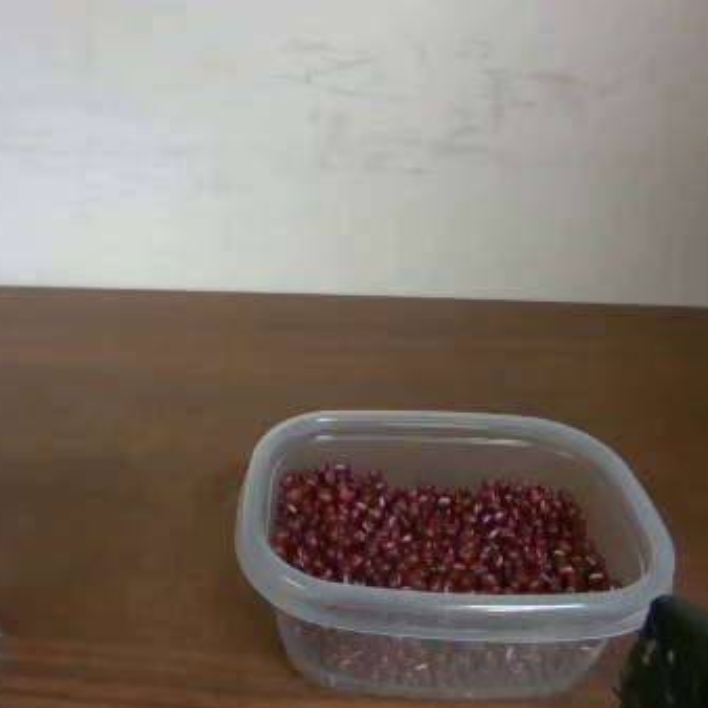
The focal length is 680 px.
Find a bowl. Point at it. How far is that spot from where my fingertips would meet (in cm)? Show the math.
Where the fingertips would meet: pixel (313, 625), depth ~ 9.5 cm
Bowl: pixel (365, 635), depth ~ 24.0 cm
Forward = object depth - fingertip depth = 24.0 - 9.5 = 14.5 cm
Right of the fingertips ~ 1.8 cm
Down from the fingertips ~ 5.7 cm
Total distance = sqrt(forward**2 + right**2 + down**2) = sqrt(14.5**2 + 1.8**2 + 5.7**2) = 15.7 cm
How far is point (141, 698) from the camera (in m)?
0.270
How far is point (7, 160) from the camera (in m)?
0.574
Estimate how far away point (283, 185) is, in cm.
58.2
